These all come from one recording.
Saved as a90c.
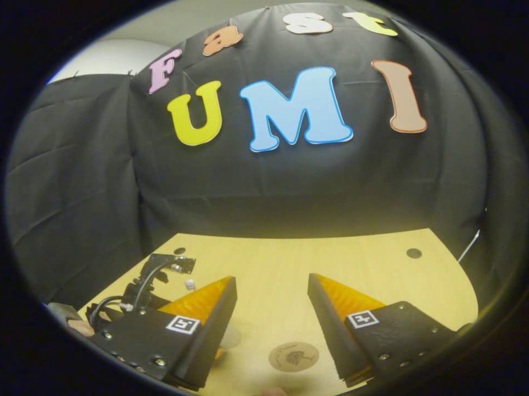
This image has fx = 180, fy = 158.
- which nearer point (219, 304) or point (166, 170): point (219, 304)
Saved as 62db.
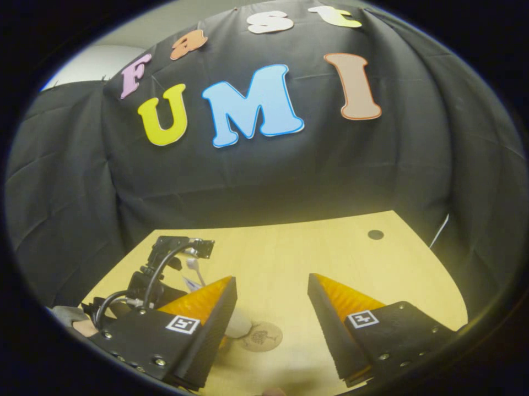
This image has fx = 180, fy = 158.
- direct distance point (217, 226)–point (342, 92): 79.5 centimeters
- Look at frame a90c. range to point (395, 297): 25.2 centimeters
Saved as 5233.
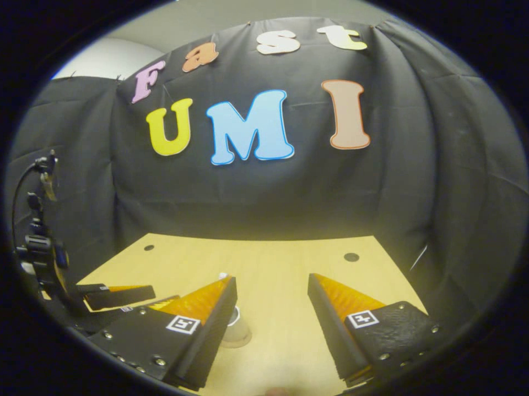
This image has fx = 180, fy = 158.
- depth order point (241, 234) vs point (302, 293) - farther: point (241, 234)
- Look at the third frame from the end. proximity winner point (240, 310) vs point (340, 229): point (240, 310)
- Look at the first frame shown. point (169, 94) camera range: 65.7 centimeters
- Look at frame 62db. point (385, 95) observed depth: 38.0 centimeters
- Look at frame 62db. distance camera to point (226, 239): 63.1 centimeters
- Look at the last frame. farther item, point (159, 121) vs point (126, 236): point (126, 236)
